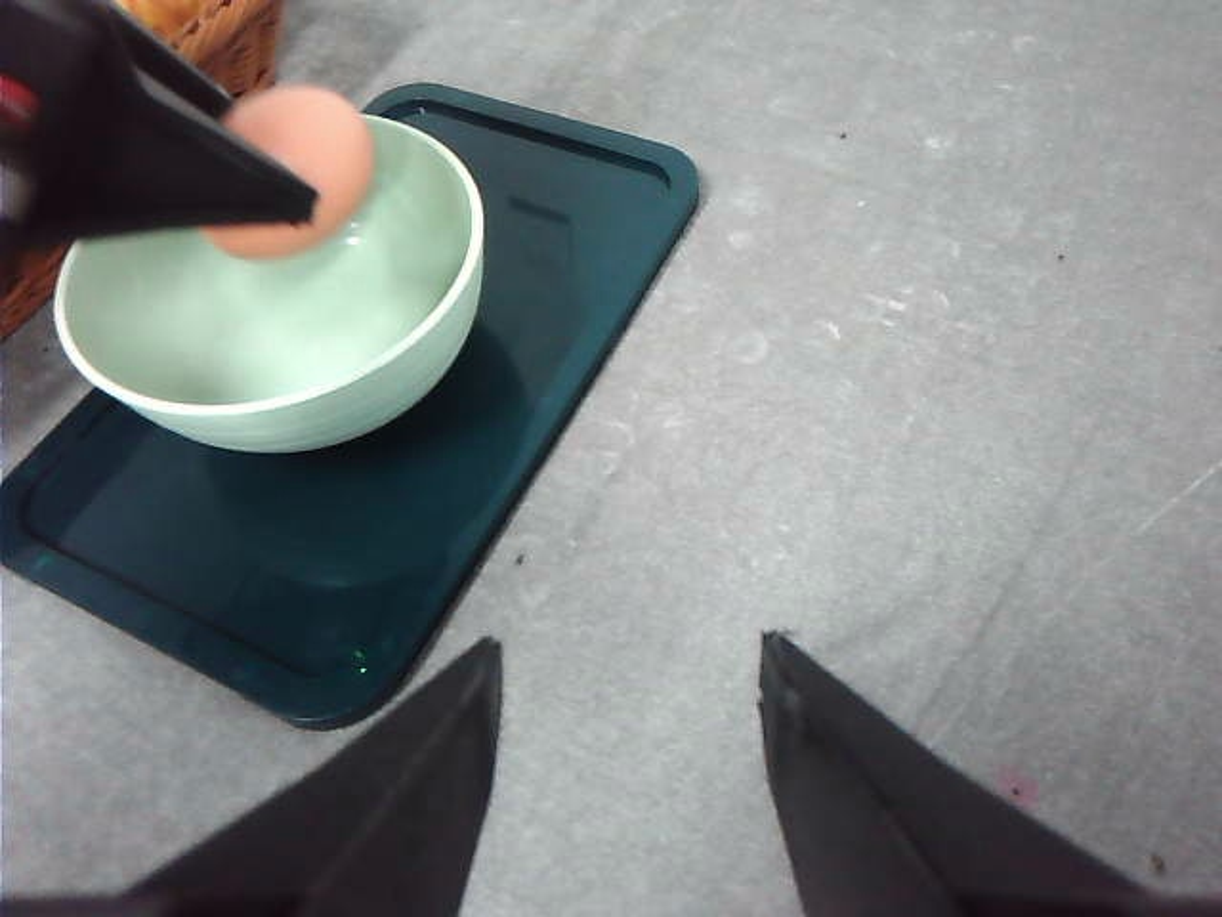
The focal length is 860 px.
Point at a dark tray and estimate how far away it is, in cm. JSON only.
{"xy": [514, 400], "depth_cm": 31.0}
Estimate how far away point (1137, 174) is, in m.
0.361
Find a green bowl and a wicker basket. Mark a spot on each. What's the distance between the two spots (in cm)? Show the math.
Green bowl: pixel (268, 325), depth ≈ 32.2 cm
Wicker basket: pixel (212, 33), depth ≈ 34.6 cm
Gap in the image plane ≈ 12.4 cm
Depth gap = 34.6 - 32.2 = 2.4 cm
Total distance = √(gap in the image plane² + depth gap²) = √(12.4² + 2.4²) = 12.6 cm
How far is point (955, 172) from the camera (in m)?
0.367
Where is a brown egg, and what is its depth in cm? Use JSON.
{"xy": [296, 169], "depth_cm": 23.8}
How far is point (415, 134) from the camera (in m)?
0.302
